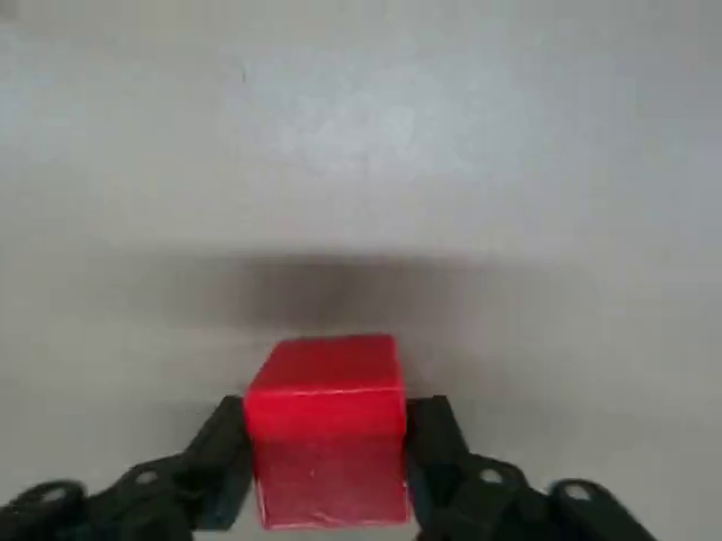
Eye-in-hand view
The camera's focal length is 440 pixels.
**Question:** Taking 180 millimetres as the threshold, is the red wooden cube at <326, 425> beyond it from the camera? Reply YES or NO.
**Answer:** NO

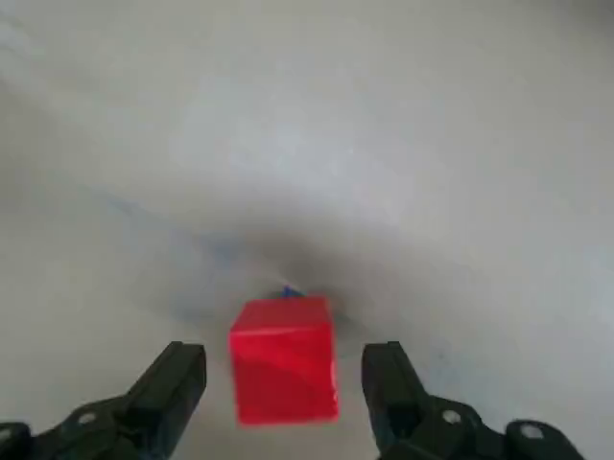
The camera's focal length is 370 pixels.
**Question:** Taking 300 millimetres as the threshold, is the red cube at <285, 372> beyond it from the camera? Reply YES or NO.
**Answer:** NO

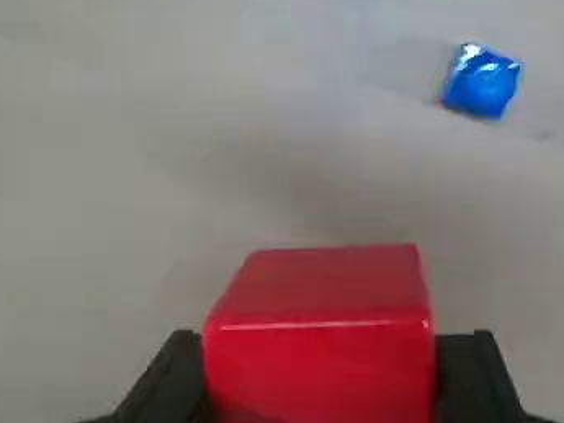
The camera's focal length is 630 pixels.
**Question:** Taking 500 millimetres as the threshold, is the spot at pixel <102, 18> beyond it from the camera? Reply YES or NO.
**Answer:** NO

